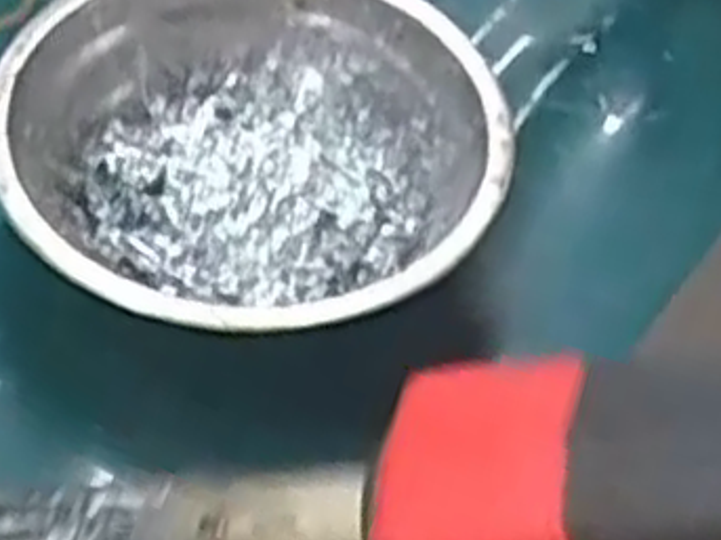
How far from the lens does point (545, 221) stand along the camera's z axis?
396 millimetres

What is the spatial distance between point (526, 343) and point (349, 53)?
98 millimetres

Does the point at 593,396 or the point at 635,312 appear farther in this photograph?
the point at 635,312

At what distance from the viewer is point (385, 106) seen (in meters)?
0.403

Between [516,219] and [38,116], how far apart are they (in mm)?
128

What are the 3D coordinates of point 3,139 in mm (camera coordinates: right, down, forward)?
(-85, -31, 345)

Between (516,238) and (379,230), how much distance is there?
0.037 m

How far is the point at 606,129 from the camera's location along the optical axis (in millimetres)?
426

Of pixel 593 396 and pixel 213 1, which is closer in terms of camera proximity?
pixel 593 396

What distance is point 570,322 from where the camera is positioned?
14.64 inches

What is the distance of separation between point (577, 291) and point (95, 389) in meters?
0.125

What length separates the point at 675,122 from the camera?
1.415ft

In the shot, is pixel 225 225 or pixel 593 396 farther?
pixel 225 225

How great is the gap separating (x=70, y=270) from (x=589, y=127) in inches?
6.66

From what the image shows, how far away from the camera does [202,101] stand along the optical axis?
40.6cm

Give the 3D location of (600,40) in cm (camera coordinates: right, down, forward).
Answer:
(7.2, -6.9, 44.6)

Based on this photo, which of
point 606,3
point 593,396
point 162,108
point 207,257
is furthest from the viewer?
point 606,3

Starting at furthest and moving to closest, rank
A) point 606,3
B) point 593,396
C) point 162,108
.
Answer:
point 606,3 → point 162,108 → point 593,396

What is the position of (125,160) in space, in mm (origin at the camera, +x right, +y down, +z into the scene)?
(-62, -29, 384)

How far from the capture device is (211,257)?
363mm

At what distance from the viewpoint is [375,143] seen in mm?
404

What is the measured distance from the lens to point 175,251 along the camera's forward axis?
1.193 ft

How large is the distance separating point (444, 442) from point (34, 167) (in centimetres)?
22.7
